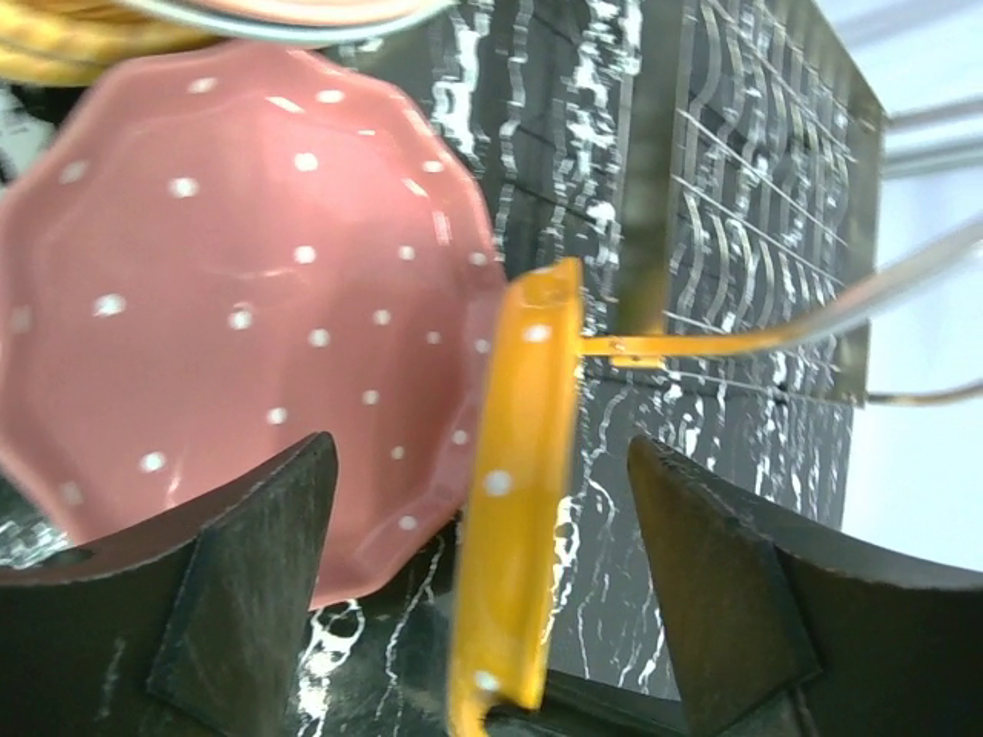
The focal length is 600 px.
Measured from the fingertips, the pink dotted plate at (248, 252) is 4.5 inches away.
